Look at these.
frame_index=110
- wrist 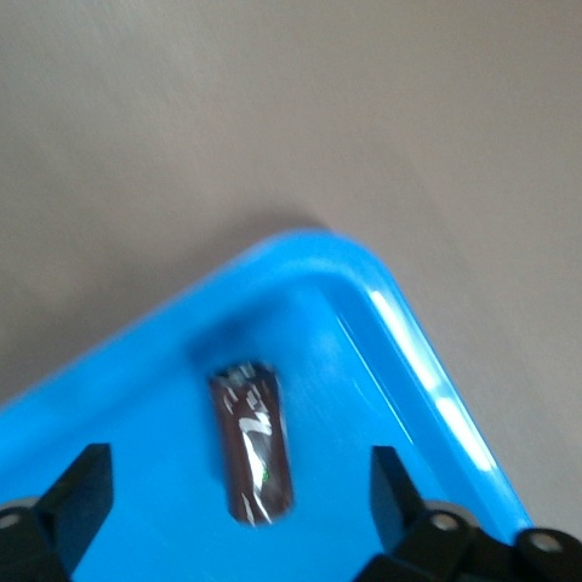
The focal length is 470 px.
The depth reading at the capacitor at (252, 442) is 188 millimeters.
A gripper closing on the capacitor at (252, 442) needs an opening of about 25 millimeters.
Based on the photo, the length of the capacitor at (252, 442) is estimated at 67 millimeters.
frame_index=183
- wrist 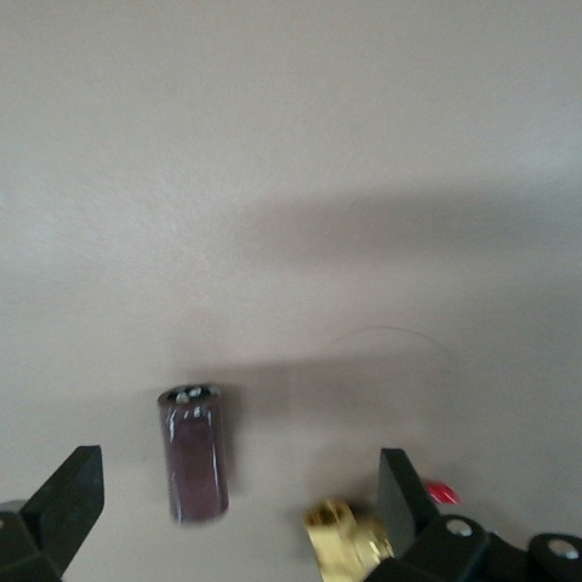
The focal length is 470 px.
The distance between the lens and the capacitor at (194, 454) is 221 millimeters.
